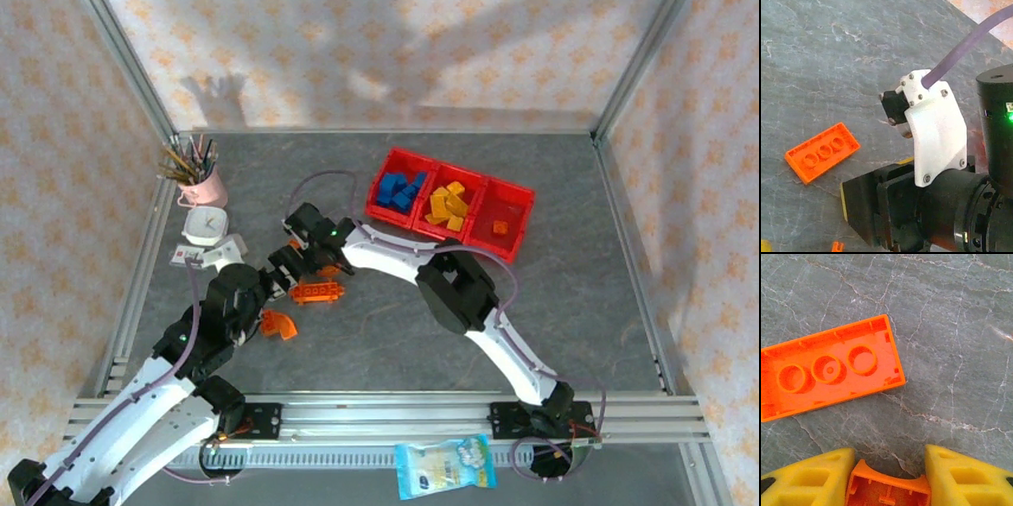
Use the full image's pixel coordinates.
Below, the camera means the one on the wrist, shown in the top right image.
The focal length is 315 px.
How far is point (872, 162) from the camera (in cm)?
32.3
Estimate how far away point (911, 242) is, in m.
0.217
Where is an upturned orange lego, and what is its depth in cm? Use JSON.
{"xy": [822, 151], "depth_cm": 28.7}
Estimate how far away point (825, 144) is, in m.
0.287
